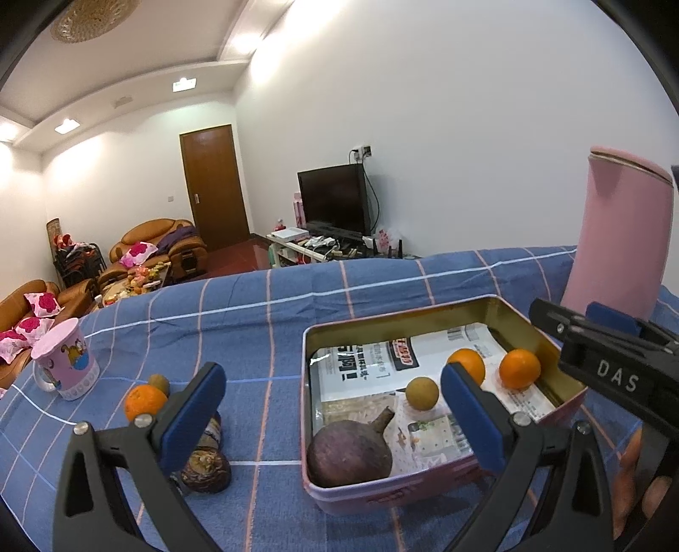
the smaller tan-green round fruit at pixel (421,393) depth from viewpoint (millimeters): 176
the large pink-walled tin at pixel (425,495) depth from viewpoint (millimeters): 111
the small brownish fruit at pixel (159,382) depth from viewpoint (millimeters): 210
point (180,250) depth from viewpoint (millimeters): 2769
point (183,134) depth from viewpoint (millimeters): 3118
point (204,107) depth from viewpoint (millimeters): 3137
